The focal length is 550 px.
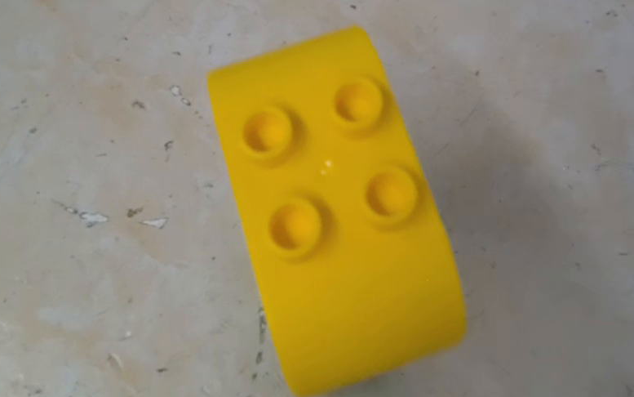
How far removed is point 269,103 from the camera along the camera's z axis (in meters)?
0.090

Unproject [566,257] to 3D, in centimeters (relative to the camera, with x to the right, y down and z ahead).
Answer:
(8.1, 1.7, 17.9)

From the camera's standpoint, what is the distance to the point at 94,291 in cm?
18.0

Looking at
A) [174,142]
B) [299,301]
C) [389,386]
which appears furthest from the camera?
[174,142]

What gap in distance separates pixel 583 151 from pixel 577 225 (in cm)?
2.5

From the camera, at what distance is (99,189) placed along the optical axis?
0.622 feet

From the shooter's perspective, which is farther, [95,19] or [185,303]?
[95,19]

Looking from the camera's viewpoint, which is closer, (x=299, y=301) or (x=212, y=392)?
(x=299, y=301)

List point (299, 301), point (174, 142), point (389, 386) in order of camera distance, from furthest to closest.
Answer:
point (174, 142), point (389, 386), point (299, 301)

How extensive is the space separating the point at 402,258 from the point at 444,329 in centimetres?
1.4

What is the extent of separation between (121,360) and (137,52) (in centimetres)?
10.2

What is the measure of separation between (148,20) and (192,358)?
0.385 ft

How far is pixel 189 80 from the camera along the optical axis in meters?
0.200

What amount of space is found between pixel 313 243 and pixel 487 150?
124 millimetres

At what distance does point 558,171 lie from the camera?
18.7 cm

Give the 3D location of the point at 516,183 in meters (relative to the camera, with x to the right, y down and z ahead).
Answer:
(0.067, -0.005, 0.186)

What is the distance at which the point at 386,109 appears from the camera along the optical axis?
8.8 cm

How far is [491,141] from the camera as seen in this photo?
0.624ft

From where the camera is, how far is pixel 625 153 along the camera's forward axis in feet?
0.616

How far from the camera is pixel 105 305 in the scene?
17.9cm

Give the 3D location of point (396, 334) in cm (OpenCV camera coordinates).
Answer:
(1.3, 2.0, 8.8)

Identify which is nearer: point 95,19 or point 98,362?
point 98,362
